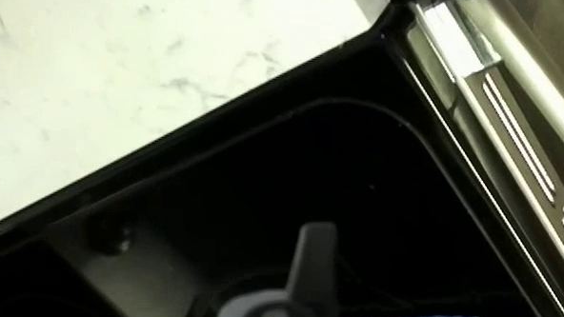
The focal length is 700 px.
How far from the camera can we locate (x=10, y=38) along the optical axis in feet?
1.533

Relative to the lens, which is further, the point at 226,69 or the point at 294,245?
the point at 294,245

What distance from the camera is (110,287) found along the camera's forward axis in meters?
0.584

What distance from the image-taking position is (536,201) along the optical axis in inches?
17.74

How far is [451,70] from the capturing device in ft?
1.392

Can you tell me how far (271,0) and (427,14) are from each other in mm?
98

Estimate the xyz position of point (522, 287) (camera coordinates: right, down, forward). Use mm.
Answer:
(152, 82, 422)

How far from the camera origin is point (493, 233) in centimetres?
40.9

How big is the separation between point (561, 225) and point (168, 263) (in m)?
0.290

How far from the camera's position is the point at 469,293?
1.451ft

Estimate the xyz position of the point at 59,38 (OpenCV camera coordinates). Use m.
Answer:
(-0.130, -0.071, 0.452)

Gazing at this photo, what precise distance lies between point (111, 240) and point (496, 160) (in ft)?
0.963

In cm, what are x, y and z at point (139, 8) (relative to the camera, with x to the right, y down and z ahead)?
(-7.8, -8.5, 41.9)

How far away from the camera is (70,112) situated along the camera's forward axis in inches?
19.09

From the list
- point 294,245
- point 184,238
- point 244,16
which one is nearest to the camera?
point 244,16

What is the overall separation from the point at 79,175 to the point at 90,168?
12mm

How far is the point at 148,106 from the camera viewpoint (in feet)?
1.496

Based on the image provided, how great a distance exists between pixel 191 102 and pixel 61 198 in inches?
6.18

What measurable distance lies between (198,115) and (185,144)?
2.7 centimetres

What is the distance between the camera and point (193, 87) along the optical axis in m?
0.435

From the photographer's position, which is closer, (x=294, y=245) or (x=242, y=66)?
(x=242, y=66)

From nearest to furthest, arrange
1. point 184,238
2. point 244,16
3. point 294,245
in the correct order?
point 244,16
point 294,245
point 184,238
